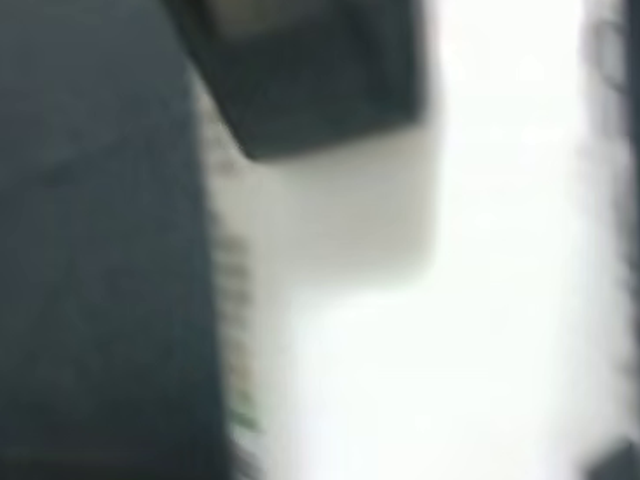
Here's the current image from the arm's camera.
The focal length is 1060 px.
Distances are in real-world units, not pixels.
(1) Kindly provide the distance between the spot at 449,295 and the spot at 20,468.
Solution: about 30.9 cm
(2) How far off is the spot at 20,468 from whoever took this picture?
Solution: about 38.9 cm
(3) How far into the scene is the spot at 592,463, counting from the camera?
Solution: about 12.3 cm
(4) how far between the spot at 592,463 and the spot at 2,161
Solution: about 36.9 cm
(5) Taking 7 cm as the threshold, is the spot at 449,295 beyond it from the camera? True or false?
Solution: true
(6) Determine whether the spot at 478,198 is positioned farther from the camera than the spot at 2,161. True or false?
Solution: false
